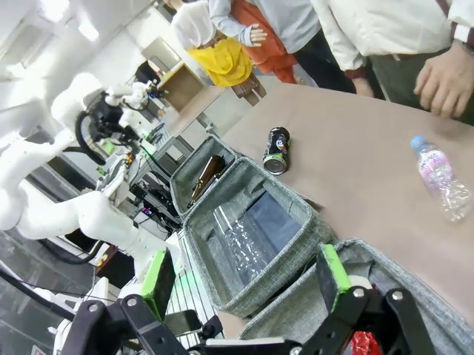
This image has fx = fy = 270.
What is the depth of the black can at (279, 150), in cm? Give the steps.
True size: about 5.5 cm
Edge pixels: (266, 149), (288, 151)
Apparent size = sqrt((288 - 266)^2 + (151 - 149)^2) = 22 px
Distance from the camera = focal length * true size / apparent size = 270 * 5.5 / 22 = 67.5 cm
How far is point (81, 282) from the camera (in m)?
2.88
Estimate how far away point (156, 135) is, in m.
2.48
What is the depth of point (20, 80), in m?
2.38
